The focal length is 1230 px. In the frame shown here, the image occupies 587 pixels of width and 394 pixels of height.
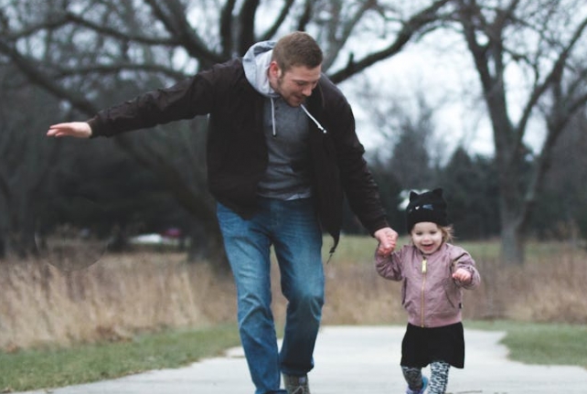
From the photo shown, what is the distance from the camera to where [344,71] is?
967 inches

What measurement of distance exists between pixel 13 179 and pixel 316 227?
3939 cm

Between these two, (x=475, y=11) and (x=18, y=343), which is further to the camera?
(x=475, y=11)

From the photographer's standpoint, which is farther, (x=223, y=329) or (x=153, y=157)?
(x=153, y=157)

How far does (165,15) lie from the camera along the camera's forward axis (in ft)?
82.1

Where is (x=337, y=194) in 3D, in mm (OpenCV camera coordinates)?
(223, -14, 6184)

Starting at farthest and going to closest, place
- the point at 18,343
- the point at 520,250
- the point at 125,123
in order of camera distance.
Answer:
the point at 520,250 → the point at 18,343 → the point at 125,123

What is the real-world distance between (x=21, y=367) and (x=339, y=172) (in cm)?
467

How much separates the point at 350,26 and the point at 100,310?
11.0m

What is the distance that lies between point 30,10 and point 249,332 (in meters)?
19.5

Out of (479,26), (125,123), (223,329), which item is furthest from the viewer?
(479,26)

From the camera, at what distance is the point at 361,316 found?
2023 cm

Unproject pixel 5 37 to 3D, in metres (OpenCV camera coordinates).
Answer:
(-5.42, -3.00, 23.49)

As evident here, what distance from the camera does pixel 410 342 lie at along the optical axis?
20.9 feet

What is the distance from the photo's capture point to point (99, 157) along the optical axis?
4960 cm

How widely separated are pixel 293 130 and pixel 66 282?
28.9 ft

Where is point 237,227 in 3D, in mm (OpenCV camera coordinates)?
(-280, 151, 6168)

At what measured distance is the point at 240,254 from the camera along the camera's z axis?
20.2 feet

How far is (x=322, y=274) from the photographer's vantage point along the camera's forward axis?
6.27 metres

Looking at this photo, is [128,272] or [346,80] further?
[346,80]

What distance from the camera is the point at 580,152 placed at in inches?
1422

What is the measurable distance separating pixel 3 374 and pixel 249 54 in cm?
445

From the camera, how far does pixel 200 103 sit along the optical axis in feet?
20.0
